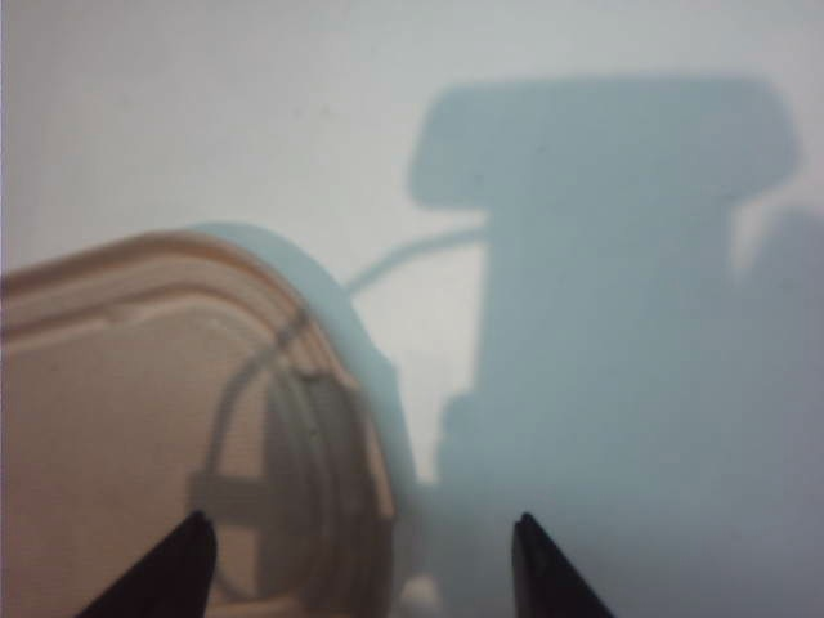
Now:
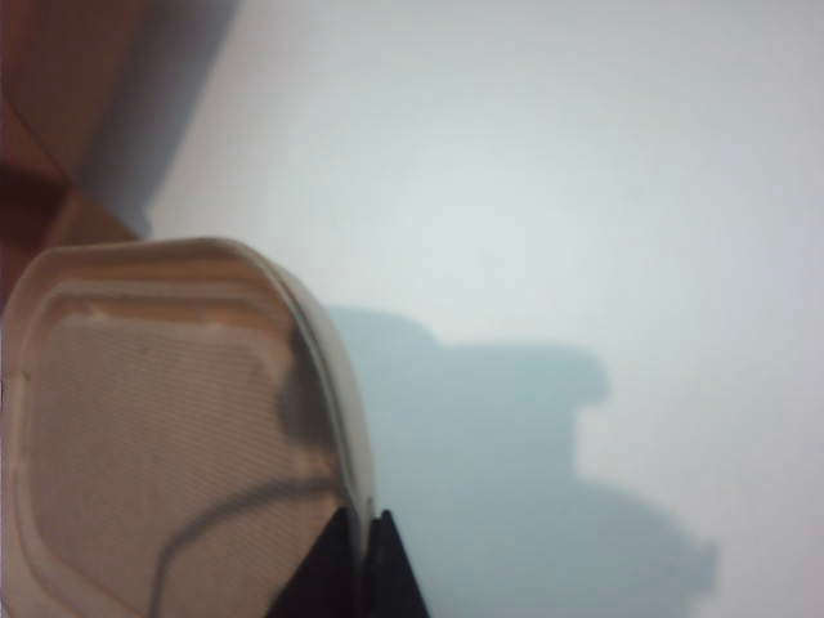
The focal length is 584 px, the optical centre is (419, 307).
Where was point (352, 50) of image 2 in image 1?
out of view
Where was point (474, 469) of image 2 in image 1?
[514, 150]
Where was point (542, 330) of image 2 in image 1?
out of view
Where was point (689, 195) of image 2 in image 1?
out of view
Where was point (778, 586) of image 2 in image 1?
out of view
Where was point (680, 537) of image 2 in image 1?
out of view
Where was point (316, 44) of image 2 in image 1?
out of view
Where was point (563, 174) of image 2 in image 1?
out of view
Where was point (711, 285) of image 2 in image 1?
out of view
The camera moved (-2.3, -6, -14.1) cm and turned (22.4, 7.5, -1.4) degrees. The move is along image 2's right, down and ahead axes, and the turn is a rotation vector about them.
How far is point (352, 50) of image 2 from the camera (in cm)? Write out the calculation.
In image 1: out of view, so can't triangulate
Estimated depth ≈ 36.4 cm
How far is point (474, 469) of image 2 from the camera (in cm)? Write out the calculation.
In image 1: (514, 150)
Lens distortion: small
With the camera's turn undone = (514, 150) rotated by (-22.4, -7.5, 1.4) degrees = (435, 384)
Disparity in y = 384 - 469 = -85 px
Pixels from centre = 384 - 307 = 77 px
Depth = (focal length * move down - pixels from centre * move ahead) / disparity = (584 * (-6) - 77 * (-14.1)) / (-85) = (-3504 - (-1085.7)) / (-85) = -2418.3 / (-85) = 28.5 cm
